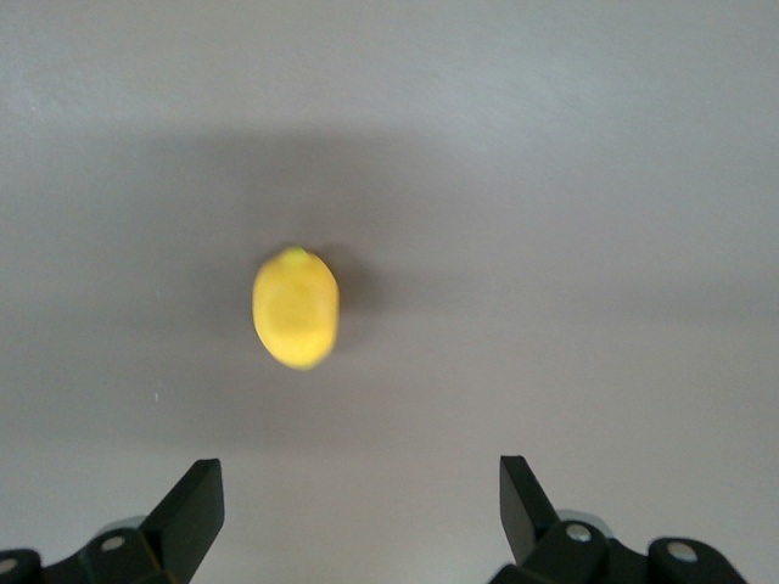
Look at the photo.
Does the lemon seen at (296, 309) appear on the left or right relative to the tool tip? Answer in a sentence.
Horizontally, the lemon seen at (296, 309) is offset from the gripper to the left.
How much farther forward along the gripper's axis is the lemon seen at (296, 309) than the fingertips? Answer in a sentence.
The along-axis distance from the fingertips to the lemon seen at (296, 309) works out to 17.8 centimeters.
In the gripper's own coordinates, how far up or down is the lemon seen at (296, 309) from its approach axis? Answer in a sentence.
The up/down move of the end effector in its own frame that lines it up with the lemon seen at (296, 309) is 2.8 centimeters up.
